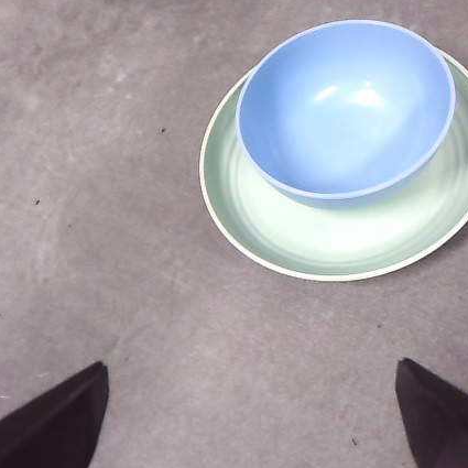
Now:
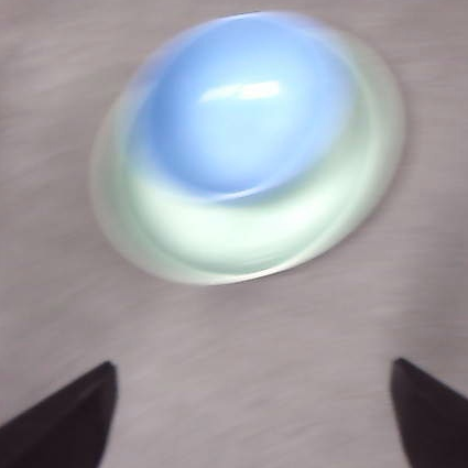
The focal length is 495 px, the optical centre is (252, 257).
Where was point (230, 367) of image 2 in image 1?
[292, 363]
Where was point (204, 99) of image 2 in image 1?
[306, 99]
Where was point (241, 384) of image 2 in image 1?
[300, 383]
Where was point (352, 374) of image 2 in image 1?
hidden
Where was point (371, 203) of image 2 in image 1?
[462, 227]
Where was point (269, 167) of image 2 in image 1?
[361, 175]
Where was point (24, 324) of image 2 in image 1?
[100, 285]
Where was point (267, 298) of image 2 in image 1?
[338, 304]
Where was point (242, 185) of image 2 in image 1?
[331, 188]
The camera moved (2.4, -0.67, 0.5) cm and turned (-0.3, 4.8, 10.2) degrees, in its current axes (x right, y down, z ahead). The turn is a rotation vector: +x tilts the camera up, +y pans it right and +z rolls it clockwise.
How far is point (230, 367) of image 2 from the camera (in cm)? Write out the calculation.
Match in image 1: (292, 363)
Lens distortion: small
Corrected for the turn = (292, 363) rotated by (0.3, -4.8, -10.2) degrees = (268, 355)
Shift in x = 268 - 230 = 38 px
Pixels from centre = 268 - 252 = 16 px
Depth = (focal length * move right - pixels from centre * move ahead) / shift = (495 * 2.4 - 16 * 0.5) / 38 = (1188 - 8) / 38 = 1180 / 38 = 31.1 cm
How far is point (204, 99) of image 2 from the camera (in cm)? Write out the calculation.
Match in image 1: (306, 99)
Lens distortion: small
Corrected for the turn = (306, 99) rotated by (0.3, -4.8, -10.2) degrees = (236, 93)
Shift in x = 236 - 204 = 32 px
Pixels from centre = 236 - 252 = -16 px
Depth = (focal length * move right - pixels from centre * move ahead) / shift = (495 * 2.4 - (-16) * 0.5) / 32 = (1188 - (-8)) / 32 = 1196 / 32 = 37.4 cm
